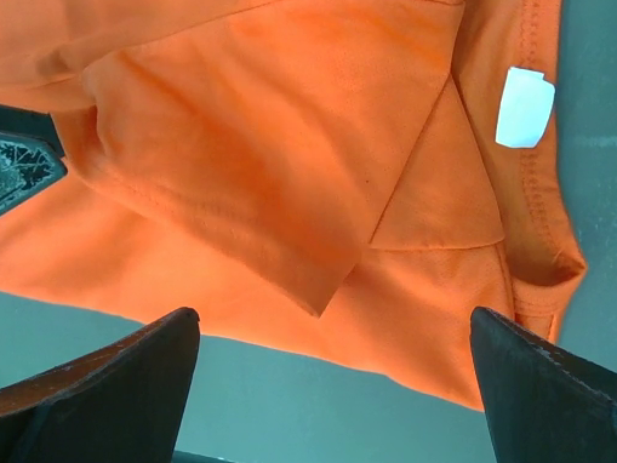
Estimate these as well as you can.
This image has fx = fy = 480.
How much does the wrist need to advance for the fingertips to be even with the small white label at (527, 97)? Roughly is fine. about 7 cm
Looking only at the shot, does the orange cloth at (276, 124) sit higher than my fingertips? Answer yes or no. yes
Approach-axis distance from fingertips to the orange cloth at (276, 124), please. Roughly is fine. about 9 cm
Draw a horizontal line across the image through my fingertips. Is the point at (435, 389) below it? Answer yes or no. yes
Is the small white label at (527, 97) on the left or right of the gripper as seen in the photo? right
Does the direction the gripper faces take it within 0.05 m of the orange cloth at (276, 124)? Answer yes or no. yes
